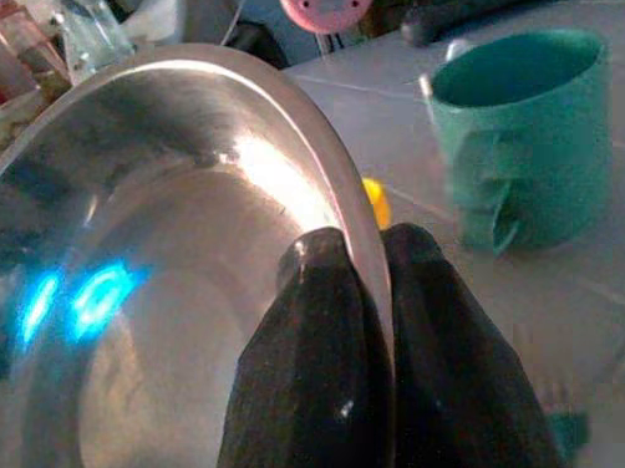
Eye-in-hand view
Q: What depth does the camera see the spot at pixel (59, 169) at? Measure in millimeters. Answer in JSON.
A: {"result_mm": 164}
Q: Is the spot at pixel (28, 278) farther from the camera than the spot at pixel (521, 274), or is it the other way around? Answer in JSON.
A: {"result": "spot at pixel (521, 274)"}
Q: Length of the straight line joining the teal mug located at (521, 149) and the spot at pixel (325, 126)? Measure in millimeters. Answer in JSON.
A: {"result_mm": 145}
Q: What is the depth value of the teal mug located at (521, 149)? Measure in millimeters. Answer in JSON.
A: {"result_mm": 206}
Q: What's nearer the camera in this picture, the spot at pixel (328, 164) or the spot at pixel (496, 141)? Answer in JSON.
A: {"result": "spot at pixel (328, 164)"}
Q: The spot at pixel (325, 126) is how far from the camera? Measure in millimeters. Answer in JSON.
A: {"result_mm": 91}
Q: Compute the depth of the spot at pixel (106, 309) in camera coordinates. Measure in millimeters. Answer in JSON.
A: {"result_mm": 170}
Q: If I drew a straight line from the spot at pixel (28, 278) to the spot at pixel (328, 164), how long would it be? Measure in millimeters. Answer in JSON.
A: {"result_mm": 136}
